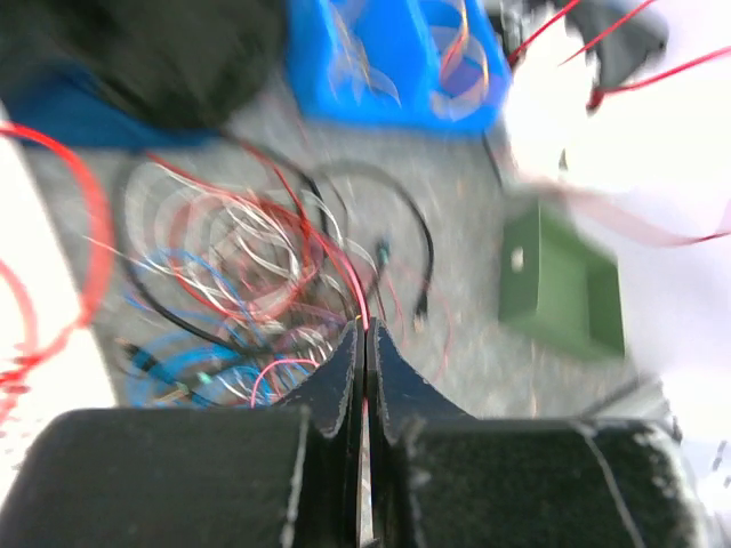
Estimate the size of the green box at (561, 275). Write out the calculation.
Physical size: about 19.6 cm
Edges: (561, 220), (561, 349)
Size in pixels = 349 - 220 = 129 px
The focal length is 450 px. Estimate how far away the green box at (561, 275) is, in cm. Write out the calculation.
Depth = focal length * physical size / size in pixels = 450 * 19.6 / 129 = 68.4 cm
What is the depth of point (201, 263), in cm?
43.0
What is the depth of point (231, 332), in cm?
41.9
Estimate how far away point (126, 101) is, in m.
0.37
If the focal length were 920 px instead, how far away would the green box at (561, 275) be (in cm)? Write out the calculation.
Depth = focal length * physical size / size in pixels = 920 * 19.6 / 129 = 139.8 cm
